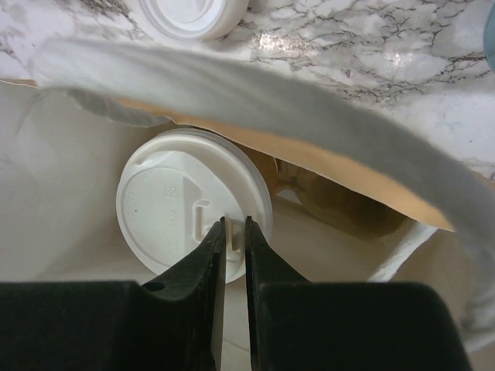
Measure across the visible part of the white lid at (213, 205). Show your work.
Actual span ≈ 8.5 cm
Edges: (116, 195), (272, 212)
Apparent span = sqrt((272 - 116)^2 + (212 - 195)^2) = 157 px
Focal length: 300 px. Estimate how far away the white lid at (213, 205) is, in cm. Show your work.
Distance from the camera = focal length * actual span / apparent span = 300 * 8.5 / 157 = 16.2 cm
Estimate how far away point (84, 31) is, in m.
0.361
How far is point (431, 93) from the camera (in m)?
0.284
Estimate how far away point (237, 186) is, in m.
0.146
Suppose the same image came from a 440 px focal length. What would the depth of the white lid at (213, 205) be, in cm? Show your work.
Distance from the camera = focal length * actual span / apparent span = 440 * 8.5 / 157 = 23.8 cm
